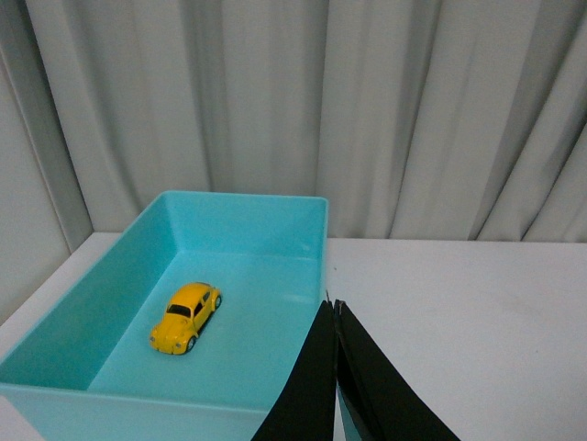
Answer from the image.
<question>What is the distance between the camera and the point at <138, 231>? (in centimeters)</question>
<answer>approx. 45.0 centimeters</answer>
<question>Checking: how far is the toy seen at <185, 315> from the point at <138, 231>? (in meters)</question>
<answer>approx. 0.127 meters</answer>
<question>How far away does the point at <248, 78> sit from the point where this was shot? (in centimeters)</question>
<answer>approx. 46.9 centimeters</answer>
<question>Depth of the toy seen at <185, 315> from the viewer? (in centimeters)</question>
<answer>approx. 40.2 centimeters</answer>
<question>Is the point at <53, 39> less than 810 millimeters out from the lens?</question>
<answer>yes</answer>
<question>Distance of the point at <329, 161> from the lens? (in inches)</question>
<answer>approx. 20.8 inches</answer>
